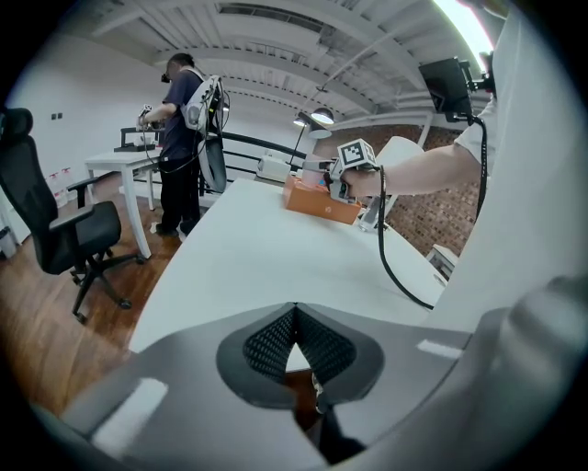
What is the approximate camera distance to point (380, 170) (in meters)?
0.280

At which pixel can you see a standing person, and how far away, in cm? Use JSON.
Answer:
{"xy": [188, 139], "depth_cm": 71.1}

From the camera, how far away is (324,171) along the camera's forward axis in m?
0.364

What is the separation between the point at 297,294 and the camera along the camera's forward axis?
0.169 meters

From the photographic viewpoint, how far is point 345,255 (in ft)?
0.940

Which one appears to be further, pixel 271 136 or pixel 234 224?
pixel 271 136

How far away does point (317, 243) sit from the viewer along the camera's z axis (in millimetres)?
292

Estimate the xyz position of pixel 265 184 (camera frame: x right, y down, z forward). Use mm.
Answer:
(-119, -217, 563)

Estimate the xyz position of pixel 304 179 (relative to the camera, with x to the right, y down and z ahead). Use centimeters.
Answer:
(3.5, -18.1, 43.3)

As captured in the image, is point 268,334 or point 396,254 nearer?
point 268,334

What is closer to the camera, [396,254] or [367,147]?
[367,147]

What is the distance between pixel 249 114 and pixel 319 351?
5.945m

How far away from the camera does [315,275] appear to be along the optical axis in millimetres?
209

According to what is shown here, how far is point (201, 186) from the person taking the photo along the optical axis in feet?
5.185

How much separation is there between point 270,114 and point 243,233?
225.86 inches

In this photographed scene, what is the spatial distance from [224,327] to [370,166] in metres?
0.402

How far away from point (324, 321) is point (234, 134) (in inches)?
74.59

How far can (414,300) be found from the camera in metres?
0.222
